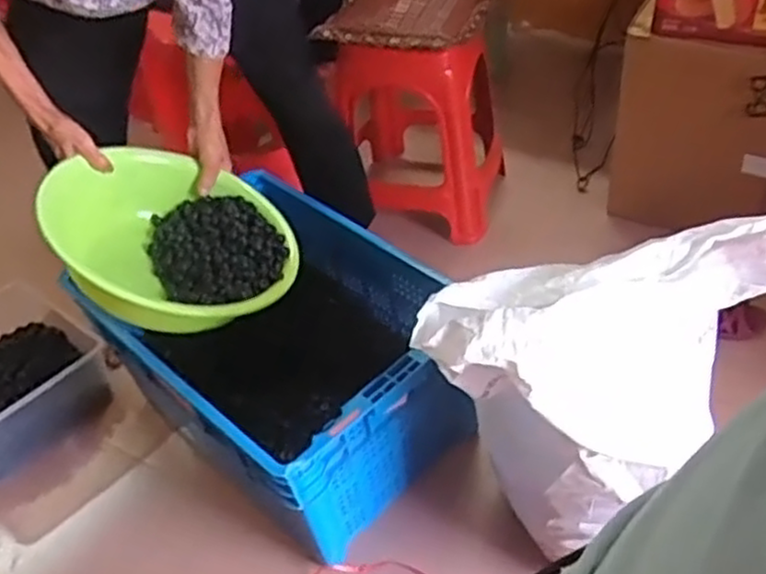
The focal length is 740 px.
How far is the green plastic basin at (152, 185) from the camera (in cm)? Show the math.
Opposite edges: (36, 191), (290, 289)
True size ≈ 40.9 cm
Size in pixels = √((290 - 36)² + (289 - 191)²) = 272 px
Depth = focal length · true size / size in pixels = 740 · 40.9 / 272 = 111.3 cm
